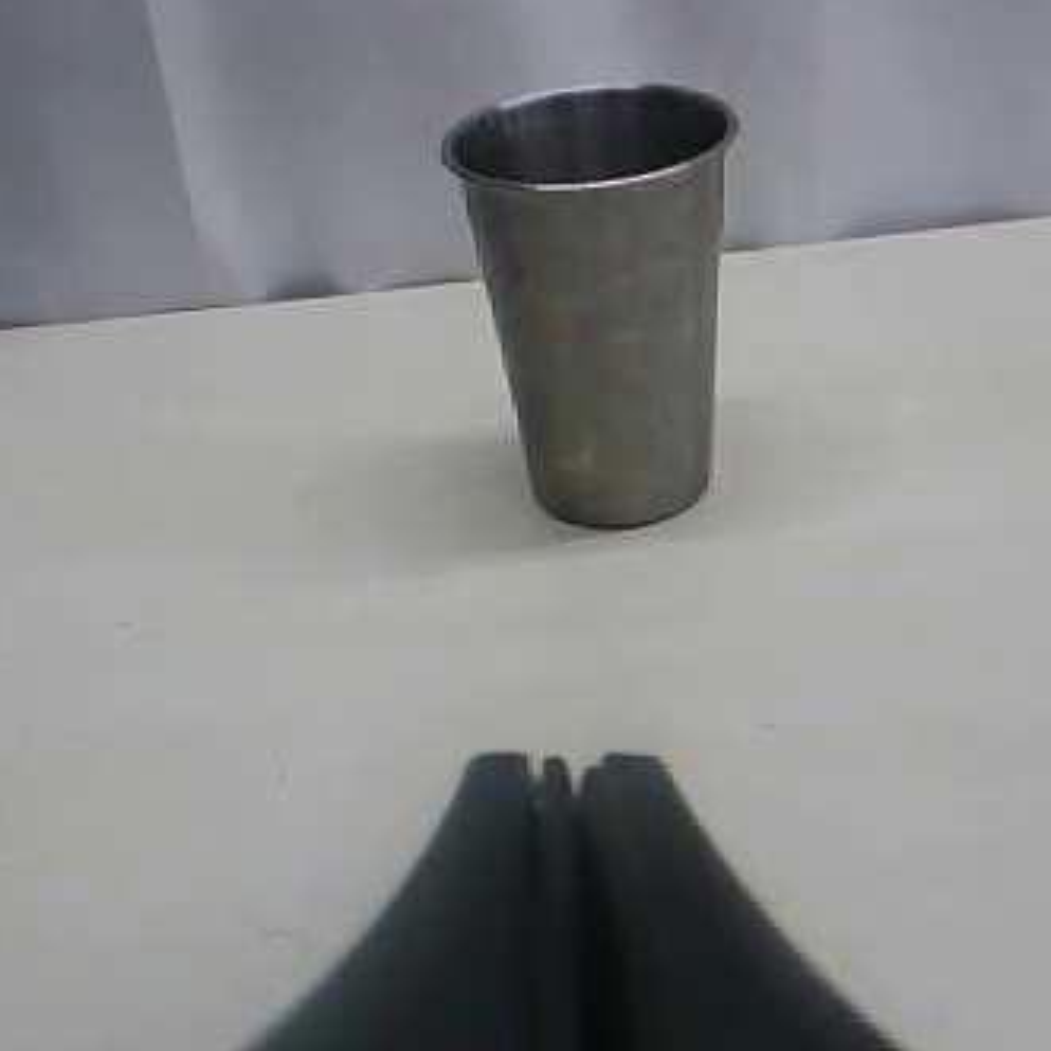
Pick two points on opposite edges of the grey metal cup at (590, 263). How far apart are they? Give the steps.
Actual size ≈ 14.0 cm
Edge pixels: (590, 90), (590, 525)
Apparent size = 525 − 90 = 435 px
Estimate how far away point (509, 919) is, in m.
0.088
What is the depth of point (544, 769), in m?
0.109
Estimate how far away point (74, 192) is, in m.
0.660
